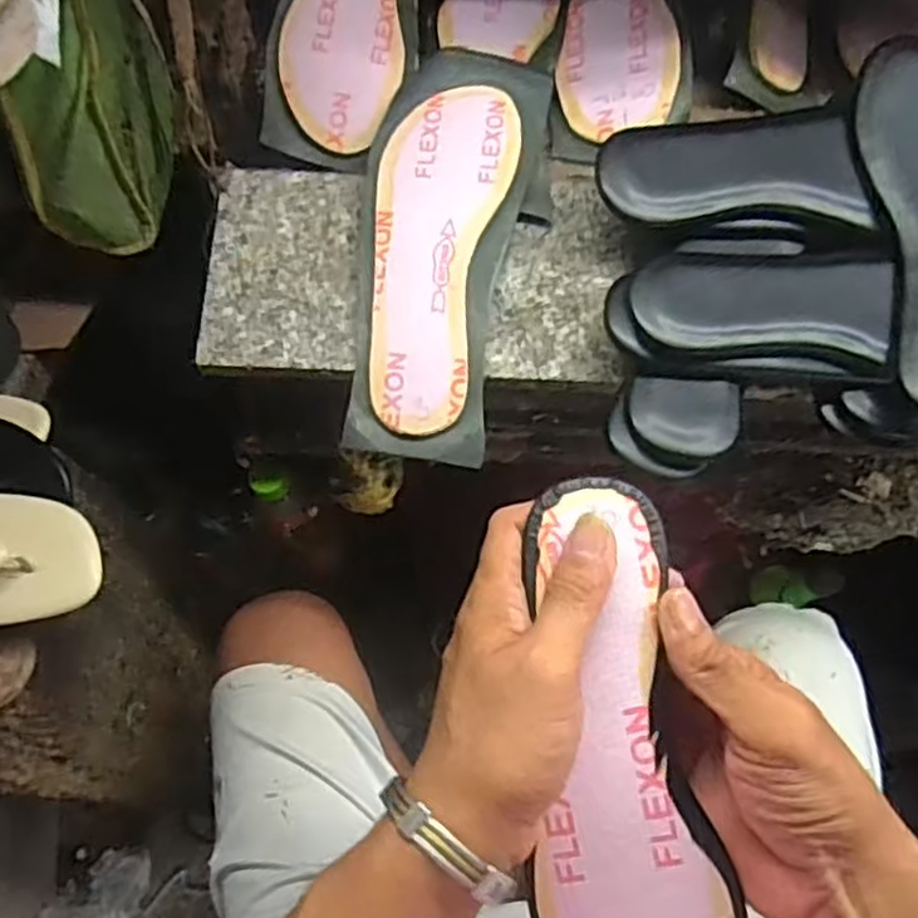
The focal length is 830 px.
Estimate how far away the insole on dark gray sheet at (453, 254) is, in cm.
53.9
